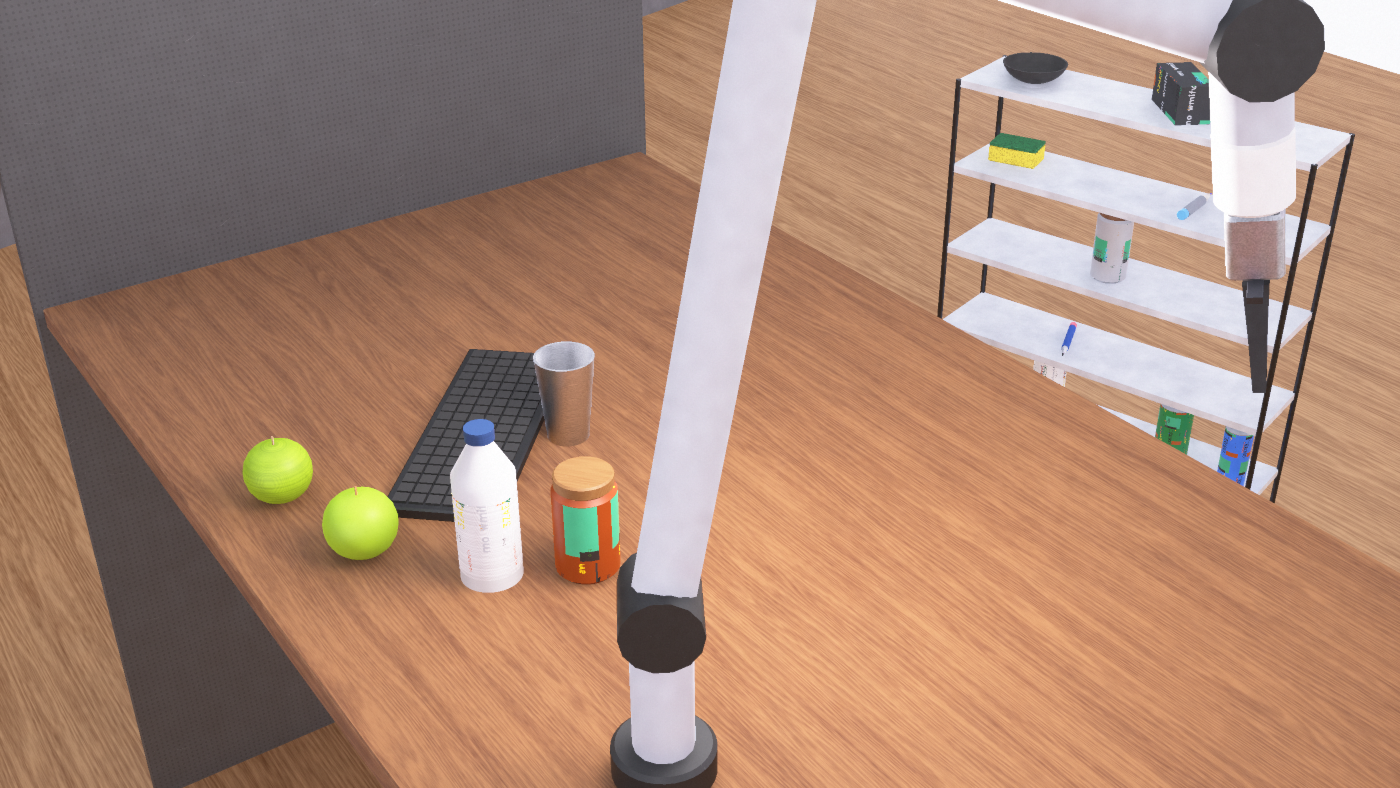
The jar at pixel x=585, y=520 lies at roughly 154 centimeters from the camera.
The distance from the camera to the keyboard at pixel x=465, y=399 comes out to 188 centimeters.
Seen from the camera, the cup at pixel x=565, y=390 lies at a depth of 177 centimeters.
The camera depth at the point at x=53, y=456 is 348 centimeters.
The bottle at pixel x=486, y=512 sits 153 centimeters from the camera.
